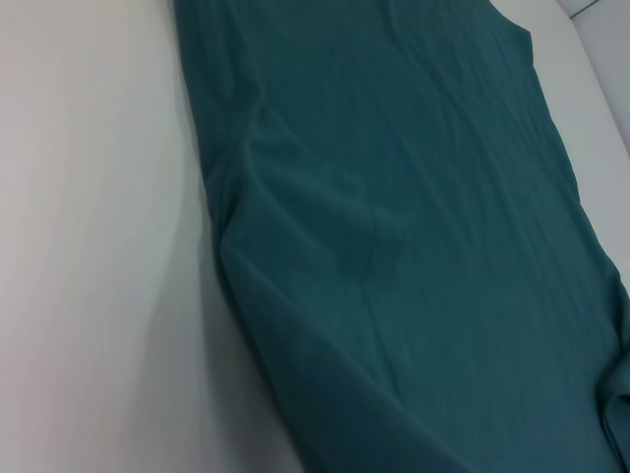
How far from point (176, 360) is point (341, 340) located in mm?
83

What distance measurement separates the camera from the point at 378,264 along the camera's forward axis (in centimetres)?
30.5

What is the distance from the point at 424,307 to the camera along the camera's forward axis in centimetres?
32.4

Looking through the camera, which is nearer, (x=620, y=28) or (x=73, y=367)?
(x=73, y=367)

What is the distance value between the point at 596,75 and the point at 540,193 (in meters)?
0.643

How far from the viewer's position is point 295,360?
0.215 metres

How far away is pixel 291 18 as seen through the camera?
352 mm

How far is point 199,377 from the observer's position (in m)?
0.202

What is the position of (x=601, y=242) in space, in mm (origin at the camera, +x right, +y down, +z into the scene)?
(315, 2, 651)

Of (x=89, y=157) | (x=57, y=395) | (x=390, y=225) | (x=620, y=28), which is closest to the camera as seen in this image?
(x=57, y=395)

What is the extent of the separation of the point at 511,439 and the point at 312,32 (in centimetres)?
26.1

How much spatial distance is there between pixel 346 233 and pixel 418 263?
0.070m

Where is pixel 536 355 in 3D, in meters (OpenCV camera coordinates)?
(0.152, 0.076, 0.402)

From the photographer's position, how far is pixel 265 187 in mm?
245

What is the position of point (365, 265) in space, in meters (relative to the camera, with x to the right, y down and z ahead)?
(0.028, 0.012, 0.296)

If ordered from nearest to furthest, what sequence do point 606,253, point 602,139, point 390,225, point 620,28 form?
point 390,225, point 606,253, point 602,139, point 620,28

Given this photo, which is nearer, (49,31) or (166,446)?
(166,446)

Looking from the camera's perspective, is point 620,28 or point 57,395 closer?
point 57,395

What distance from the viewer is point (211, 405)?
20.1 centimetres

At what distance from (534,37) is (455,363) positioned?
65.8 cm

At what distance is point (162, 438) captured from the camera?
0.603 feet

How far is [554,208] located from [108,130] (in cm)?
46.8

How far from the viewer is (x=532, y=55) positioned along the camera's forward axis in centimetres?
73.9
